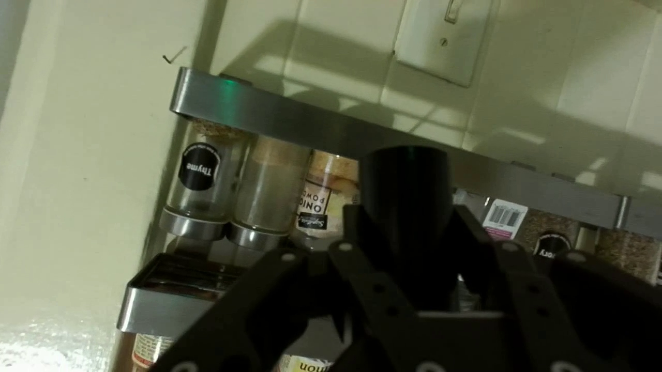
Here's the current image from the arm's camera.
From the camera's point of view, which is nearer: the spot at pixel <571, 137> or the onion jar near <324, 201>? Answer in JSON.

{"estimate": "onion jar near <324, 201>"}

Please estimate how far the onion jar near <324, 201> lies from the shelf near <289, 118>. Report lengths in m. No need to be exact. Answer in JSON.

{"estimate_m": 0.07}

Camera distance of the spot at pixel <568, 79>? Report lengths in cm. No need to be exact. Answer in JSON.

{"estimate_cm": 35}

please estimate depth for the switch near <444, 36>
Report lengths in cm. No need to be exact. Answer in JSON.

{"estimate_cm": 32}

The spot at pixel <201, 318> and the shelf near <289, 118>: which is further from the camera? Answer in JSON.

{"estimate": "shelf near <289, 118>"}

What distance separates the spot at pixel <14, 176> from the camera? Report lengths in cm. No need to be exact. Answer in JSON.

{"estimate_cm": 25}

